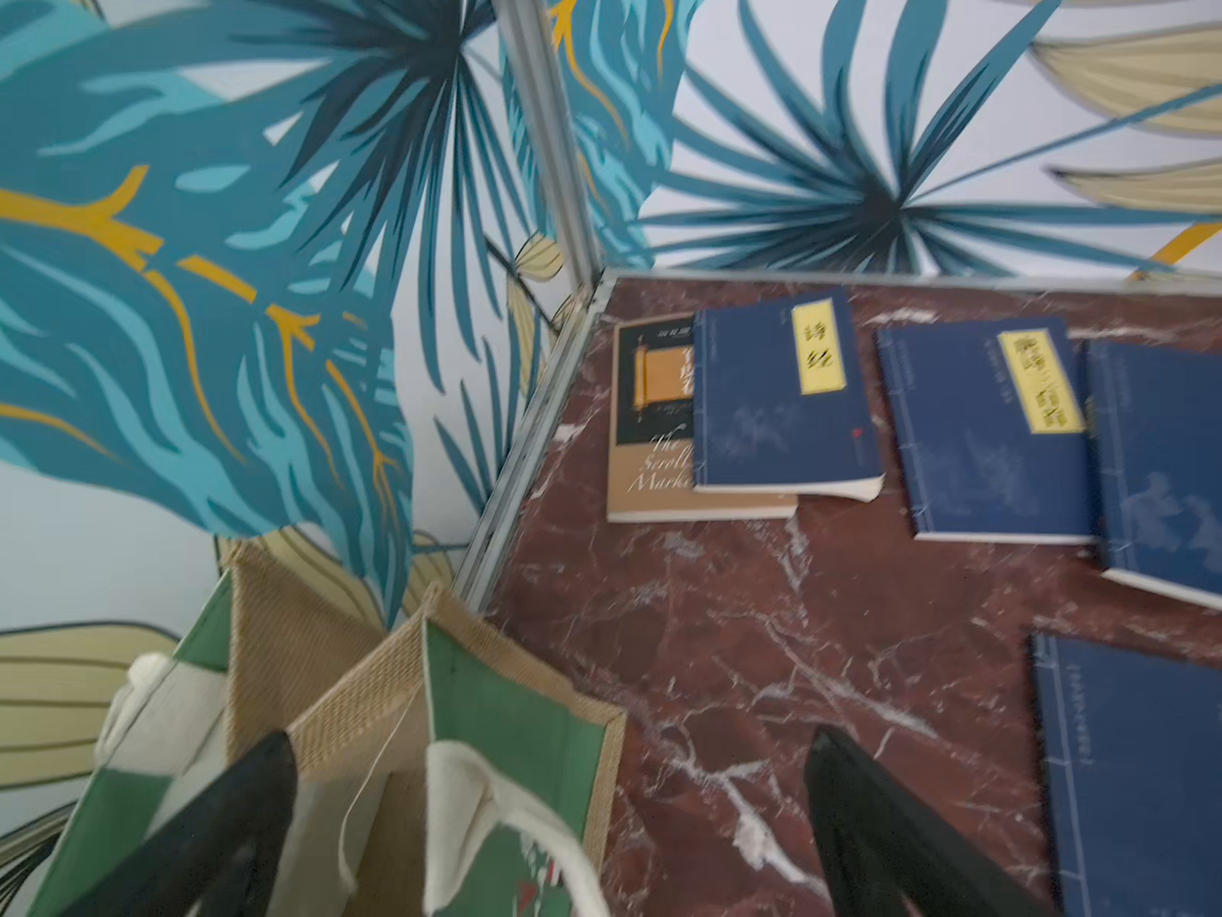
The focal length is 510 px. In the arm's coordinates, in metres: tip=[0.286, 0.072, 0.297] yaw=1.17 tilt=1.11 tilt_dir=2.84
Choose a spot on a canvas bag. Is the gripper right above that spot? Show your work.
Canvas bag: at (389, 724)
Going straight down, the gripper lands at: (641, 824)
Offset right in the image ≈ -0.085 m
Offset up in the image ≈ 0.025 m
Image right, in the arm's axes = (cos(yaw), sin(yaw)) = (cos(1.17), sin(1.17)) = (0.390, 0.921)
Image up, in the arm's axes = (-sin(yaw), cos(yaw)) = (-0.921, 0.390)
Move = offset right · image right + offset up · image up = -0.085 · (0.390, 0.921) + 0.025 · (-0.921, 0.390) = (-0.056, -0.069) m
New position = tip + move = (0.286, 0.072) + (-0.056, -0.069) = (0.230, 0.003) m
Length of the move = √((-0.056)² + (-0.069)²) = 0.089 m
Lined up (within 0.02 m)? 0.089 ≥ 0.02, so no
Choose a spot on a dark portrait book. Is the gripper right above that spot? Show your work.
Dark portrait book: at (781, 412)
Going straight down, the gripper lands at: (641, 824)
Offset right in the image ≈ 0.144 m
Offset up in the image ≈ 0.257 m
Image right, in the arm's axes = (cos(yaw), sin(yaw)) = (cos(1.17), sin(1.17)) = (0.390, 0.921)
Image up, in the arm's axes = (-sin(yaw), cos(yaw)) = (-0.921, 0.390)
Move = offset right · image right + offset up · image up = 0.144 · (0.390, 0.921) + 0.257 · (-0.921, 0.390) = (-0.181, 0.233) m
New position = tip + move = (0.286, 0.072) + (-0.181, 0.233) = (0.105, 0.305) m
Length of the move = √((-0.181)² + 0.233²) = 0.295 m
Lined up (within 0.02 m)? 0.295 ≥ 0.02, so no
